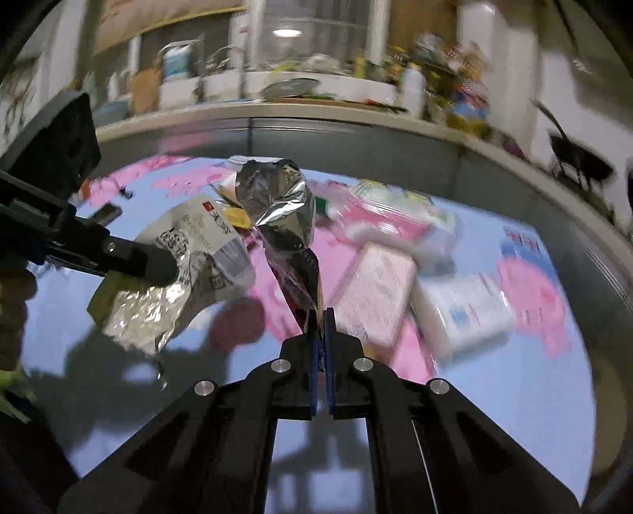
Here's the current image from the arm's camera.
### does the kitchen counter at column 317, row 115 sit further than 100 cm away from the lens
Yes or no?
No.

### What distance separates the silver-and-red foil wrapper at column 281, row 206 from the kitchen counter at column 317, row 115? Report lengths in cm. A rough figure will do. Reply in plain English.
The 3D distance between the silver-and-red foil wrapper at column 281, row 206 and the kitchen counter at column 317, row 115 comes to 71 cm.

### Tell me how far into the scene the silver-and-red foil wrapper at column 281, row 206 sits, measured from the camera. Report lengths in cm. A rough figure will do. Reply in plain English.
The silver-and-red foil wrapper at column 281, row 206 sits 9 cm from the camera.

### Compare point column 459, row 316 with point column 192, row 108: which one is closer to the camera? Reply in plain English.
Checking point column 459, row 316 against point column 192, row 108, the one with less depth is point column 459, row 316.

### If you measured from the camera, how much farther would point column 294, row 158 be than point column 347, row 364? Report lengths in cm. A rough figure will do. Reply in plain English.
Compared with point column 347, row 364, point column 294, row 158 is farther from the lens by 66 cm.

